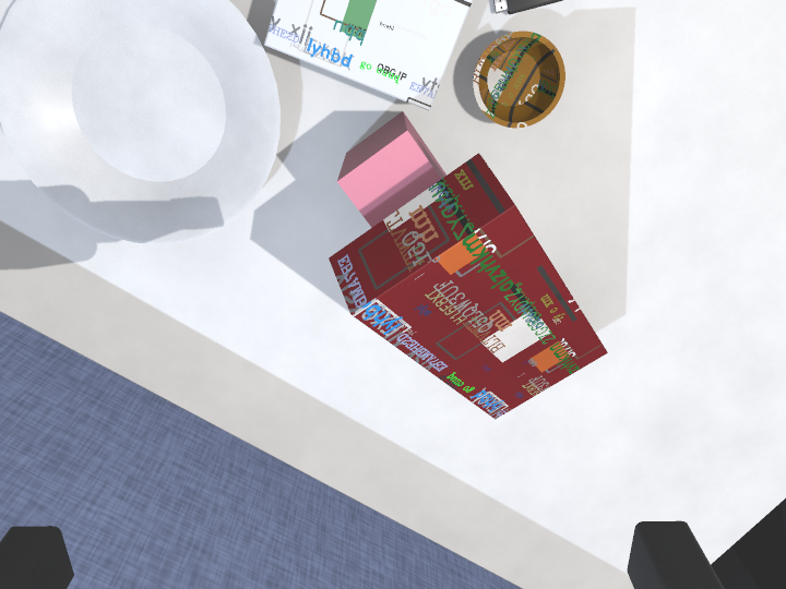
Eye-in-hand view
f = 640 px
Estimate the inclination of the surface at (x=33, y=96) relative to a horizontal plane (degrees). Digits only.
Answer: 29
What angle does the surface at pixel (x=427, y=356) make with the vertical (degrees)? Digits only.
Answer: 56
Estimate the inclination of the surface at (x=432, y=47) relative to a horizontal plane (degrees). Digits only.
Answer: 0
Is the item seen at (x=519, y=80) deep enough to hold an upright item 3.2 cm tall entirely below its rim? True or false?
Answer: False
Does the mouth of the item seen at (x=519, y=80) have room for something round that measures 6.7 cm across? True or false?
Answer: False
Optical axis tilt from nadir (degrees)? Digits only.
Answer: 22
